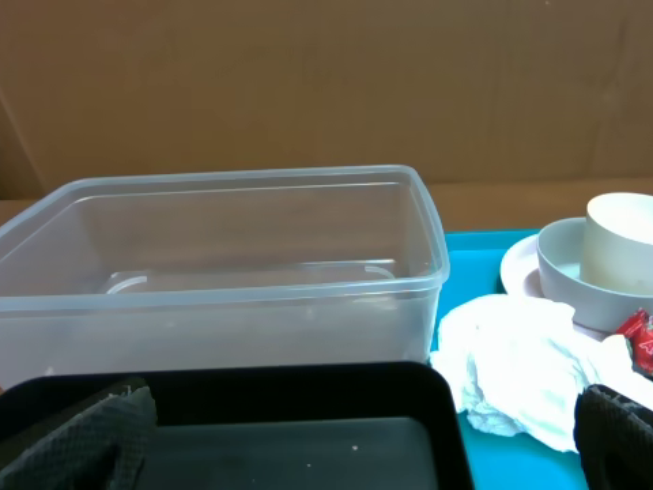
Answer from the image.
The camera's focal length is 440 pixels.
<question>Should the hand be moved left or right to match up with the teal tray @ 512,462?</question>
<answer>right</answer>
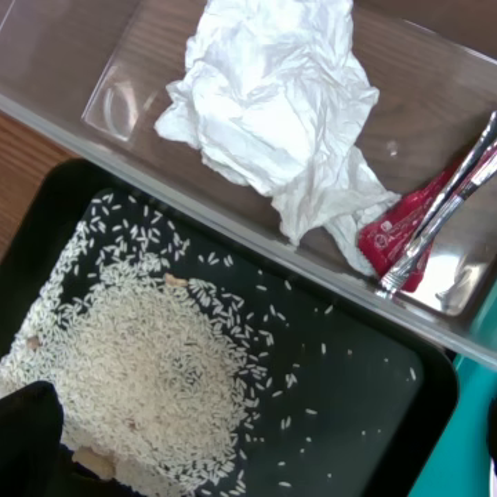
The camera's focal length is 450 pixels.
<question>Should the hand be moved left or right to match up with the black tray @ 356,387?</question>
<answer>right</answer>
